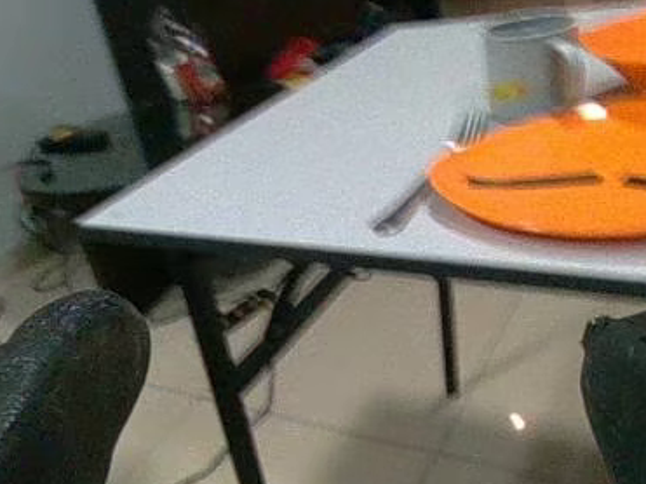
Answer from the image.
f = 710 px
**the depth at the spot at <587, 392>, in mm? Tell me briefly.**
The spot at <587, 392> lies at roughly 99 mm from the camera.

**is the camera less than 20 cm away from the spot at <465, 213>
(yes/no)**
No.

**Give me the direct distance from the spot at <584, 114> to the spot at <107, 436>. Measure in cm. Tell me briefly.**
As the crow flies, the spot at <584, 114> to the spot at <107, 436> is 56.4 cm.

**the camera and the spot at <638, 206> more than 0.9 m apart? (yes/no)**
No.

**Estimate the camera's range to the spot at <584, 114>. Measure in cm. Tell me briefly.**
The spot at <584, 114> appears at a camera distance of 58.0 cm.

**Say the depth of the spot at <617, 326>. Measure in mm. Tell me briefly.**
The depth of the spot at <617, 326> is 89 mm.

